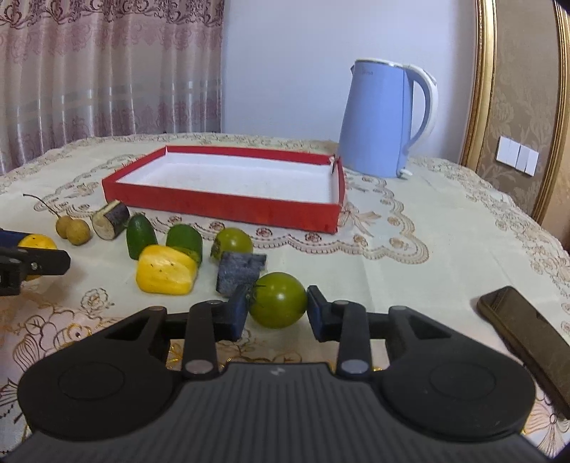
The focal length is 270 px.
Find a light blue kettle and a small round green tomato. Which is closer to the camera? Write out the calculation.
Light blue kettle: at (374, 142), depth ≈ 46.4 cm
Small round green tomato: at (278, 295), depth ≈ 12.8 cm
Comparison: 12.8 < 46.4
Closer to the camera: small round green tomato
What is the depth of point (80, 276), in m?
0.193
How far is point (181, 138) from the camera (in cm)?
65.7
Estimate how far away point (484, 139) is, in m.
0.670
